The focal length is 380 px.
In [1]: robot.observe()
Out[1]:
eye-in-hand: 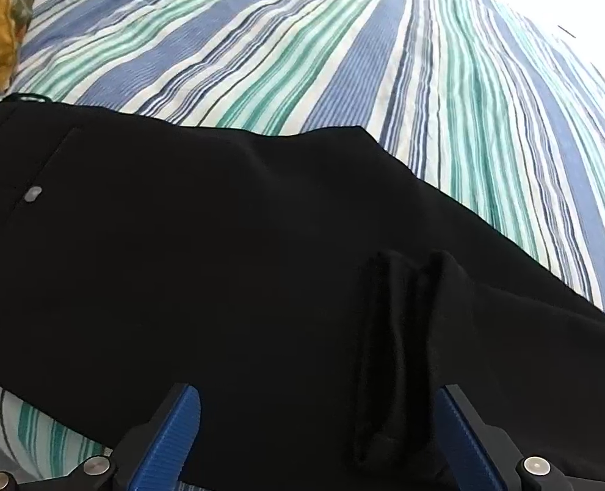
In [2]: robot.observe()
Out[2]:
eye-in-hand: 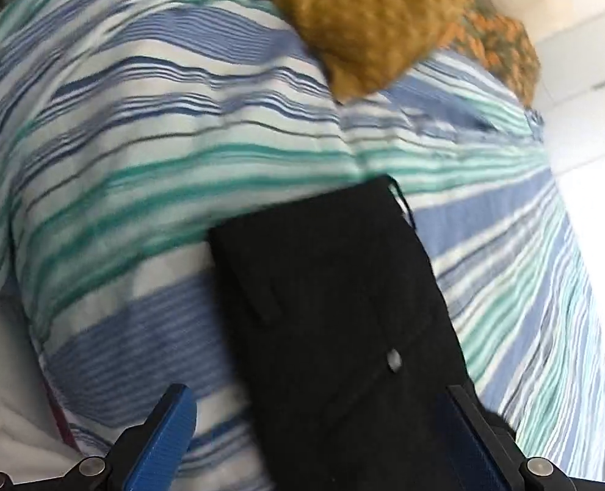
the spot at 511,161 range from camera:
66.1 cm.
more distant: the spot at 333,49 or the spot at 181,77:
The spot at 333,49.
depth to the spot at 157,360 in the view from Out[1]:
14.6 cm.
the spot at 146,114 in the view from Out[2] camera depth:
17.1 cm.
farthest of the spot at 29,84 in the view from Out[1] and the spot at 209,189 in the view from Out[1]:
The spot at 29,84 in the view from Out[1].
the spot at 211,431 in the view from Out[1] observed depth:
13.6 cm.
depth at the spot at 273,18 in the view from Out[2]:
27.1 cm.
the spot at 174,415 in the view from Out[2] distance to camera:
9.1 cm.
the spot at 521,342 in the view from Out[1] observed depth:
20.1 cm.
